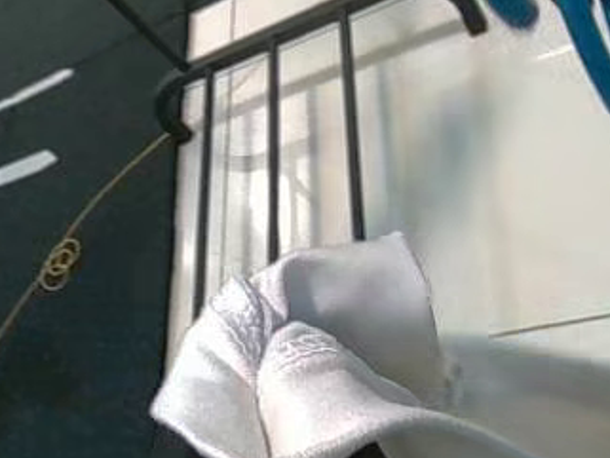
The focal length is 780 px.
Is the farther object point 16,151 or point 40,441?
point 16,151

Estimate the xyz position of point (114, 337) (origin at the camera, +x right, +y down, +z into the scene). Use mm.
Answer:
(-278, 160, 1098)

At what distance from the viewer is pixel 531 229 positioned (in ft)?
2.980

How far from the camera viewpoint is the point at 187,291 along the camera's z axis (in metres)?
1.091

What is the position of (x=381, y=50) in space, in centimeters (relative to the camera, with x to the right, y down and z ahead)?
(10.4, -25.3, 113.6)

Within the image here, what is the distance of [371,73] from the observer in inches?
44.28

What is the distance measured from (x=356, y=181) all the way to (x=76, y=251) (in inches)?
21.28

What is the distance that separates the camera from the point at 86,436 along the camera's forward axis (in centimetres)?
103.7

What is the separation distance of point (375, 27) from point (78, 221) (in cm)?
55.9

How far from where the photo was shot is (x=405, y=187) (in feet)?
3.309

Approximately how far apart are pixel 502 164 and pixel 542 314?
0.198 m

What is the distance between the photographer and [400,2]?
116.2cm

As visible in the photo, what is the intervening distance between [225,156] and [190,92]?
0.161 metres

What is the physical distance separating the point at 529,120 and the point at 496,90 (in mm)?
65

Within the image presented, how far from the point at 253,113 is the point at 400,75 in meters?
0.234

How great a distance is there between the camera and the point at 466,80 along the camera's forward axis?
1.041 metres

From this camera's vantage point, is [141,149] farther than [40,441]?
Yes

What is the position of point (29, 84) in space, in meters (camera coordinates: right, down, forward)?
(-0.561, -0.295, 1.522)

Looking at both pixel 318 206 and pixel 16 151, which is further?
pixel 16 151

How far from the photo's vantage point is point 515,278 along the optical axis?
88.9 cm

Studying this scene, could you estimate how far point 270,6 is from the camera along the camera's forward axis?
1289 mm
